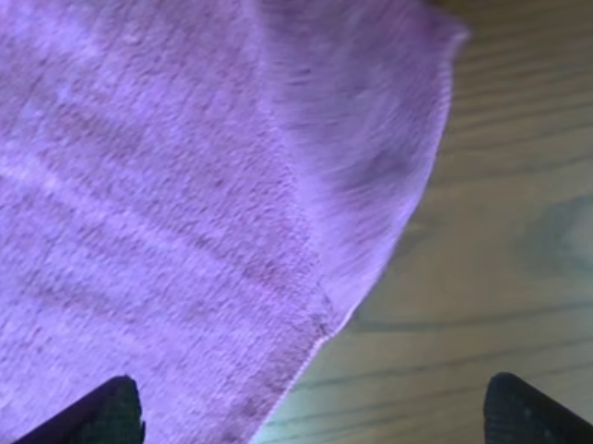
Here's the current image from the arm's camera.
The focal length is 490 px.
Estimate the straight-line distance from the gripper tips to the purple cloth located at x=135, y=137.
127 millimetres

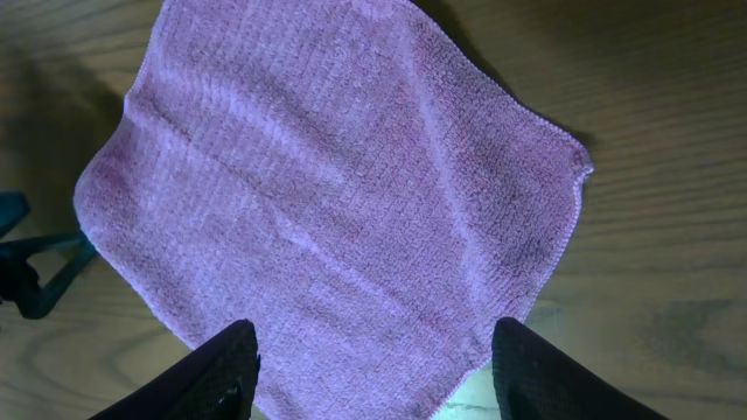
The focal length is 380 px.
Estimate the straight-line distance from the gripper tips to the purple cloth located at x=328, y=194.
157 millimetres

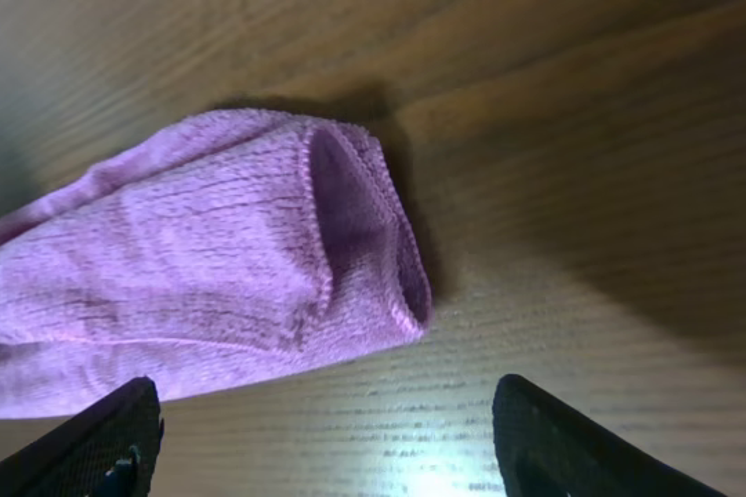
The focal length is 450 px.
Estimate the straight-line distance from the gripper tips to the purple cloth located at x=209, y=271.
96 millimetres

